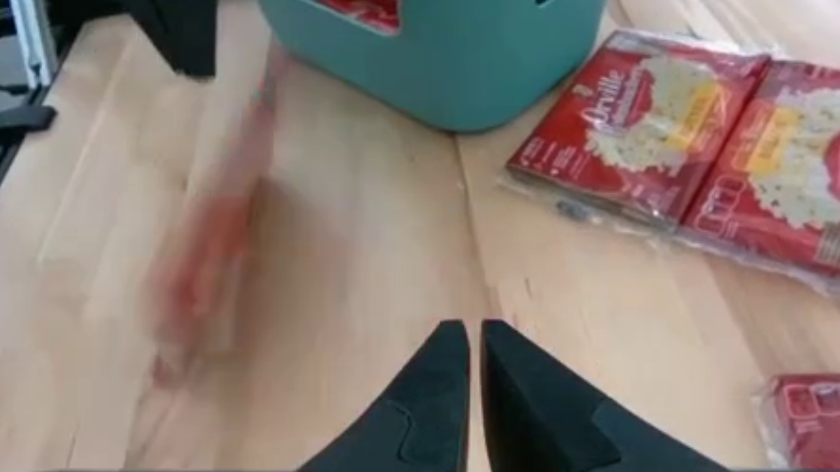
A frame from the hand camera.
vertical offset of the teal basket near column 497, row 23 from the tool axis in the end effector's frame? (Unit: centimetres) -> Move 4.9 centimetres up.
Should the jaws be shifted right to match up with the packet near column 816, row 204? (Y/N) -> Y
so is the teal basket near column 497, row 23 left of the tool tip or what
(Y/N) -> N
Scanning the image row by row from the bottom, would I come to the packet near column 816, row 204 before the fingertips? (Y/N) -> N.
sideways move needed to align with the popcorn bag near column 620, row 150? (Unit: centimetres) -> 10.4 centimetres right, roughly.
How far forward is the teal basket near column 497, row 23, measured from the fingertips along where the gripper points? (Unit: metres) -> Something like 0.253 metres.
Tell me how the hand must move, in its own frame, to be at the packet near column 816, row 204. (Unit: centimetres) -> Move 18.9 centimetres right, 3.5 centimetres down and 19.6 centimetres forward.
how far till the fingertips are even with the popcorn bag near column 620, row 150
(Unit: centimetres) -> Roughly 25.1 centimetres ahead of the tips.
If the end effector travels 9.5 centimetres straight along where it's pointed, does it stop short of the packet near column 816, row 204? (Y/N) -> Y
